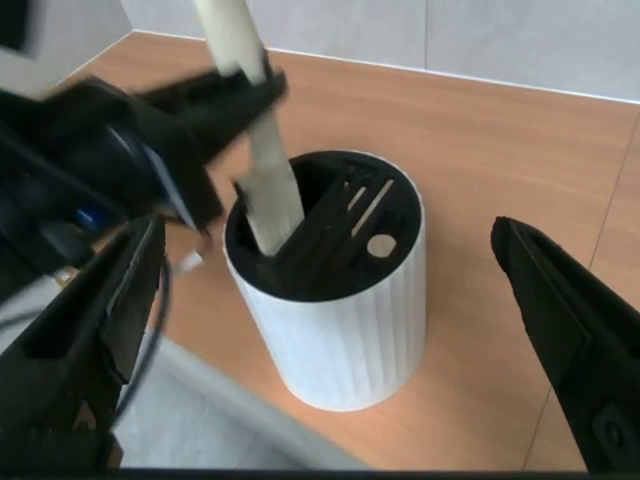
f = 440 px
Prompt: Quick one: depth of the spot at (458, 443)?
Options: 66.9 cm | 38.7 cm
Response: 38.7 cm

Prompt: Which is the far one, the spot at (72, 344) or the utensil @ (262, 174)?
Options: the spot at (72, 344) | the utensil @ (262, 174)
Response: the utensil @ (262, 174)

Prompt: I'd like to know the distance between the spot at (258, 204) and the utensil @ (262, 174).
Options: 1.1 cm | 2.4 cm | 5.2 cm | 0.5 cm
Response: 2.4 cm

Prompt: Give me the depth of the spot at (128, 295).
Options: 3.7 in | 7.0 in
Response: 3.7 in

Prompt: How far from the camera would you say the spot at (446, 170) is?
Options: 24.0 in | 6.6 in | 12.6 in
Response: 24.0 in

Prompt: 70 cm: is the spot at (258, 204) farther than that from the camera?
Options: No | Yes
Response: No

